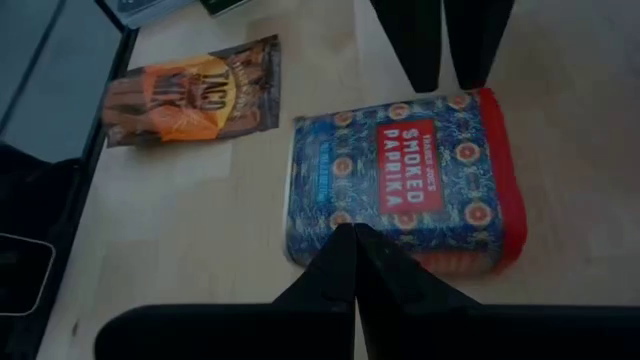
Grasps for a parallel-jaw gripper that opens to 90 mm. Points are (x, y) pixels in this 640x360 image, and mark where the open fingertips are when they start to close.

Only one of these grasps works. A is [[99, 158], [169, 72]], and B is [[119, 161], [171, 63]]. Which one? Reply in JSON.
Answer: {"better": "B", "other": "finger_hits_object"}

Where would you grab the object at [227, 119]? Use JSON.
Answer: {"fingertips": [[165, 154], [187, 55]]}

